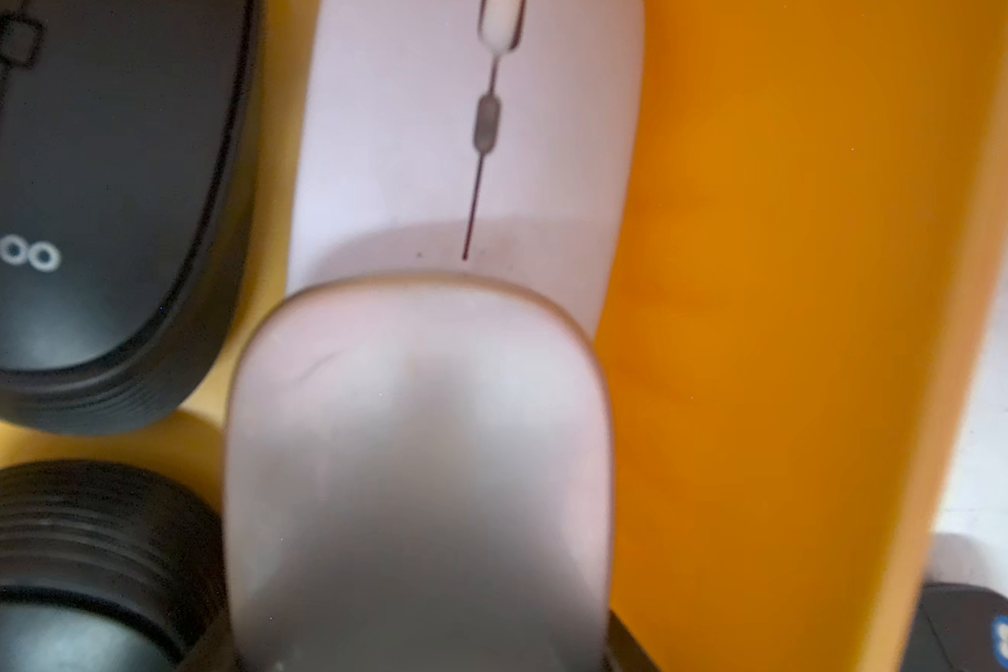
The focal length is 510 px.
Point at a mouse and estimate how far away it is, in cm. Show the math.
Pixel: (479, 33)
Edges: (310, 75), (637, 120)
Size in the image = √((637 − 310)² + (120 − 75)²) = 330 px
Actual size ≈ 5.4 cm
Distance = focal length × actual size / size in the image = 510 × 5.4 / 330 = 8.3 cm
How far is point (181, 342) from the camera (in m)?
0.088
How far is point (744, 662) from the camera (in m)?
0.080
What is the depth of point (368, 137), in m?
0.080
